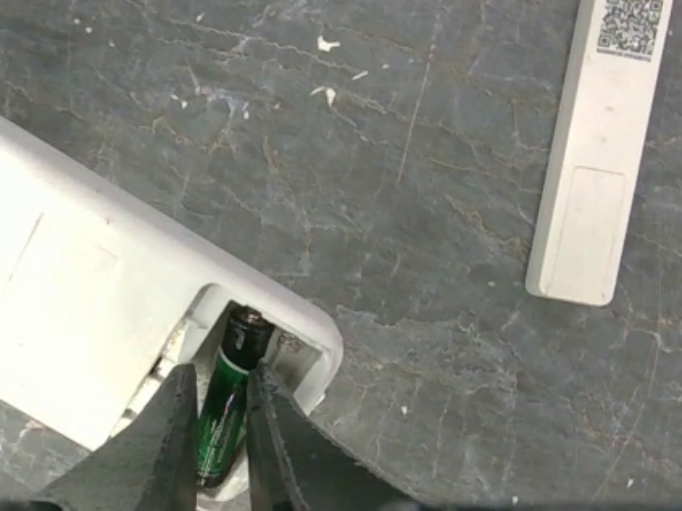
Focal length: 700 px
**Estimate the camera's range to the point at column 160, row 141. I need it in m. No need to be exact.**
0.34 m

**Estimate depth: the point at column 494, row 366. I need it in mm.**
359 mm

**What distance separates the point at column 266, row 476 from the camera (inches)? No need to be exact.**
4 in

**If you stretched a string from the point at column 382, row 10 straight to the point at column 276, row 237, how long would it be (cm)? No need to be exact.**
12 cm

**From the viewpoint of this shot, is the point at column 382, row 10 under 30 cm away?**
no

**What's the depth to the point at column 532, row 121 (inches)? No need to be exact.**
14 in

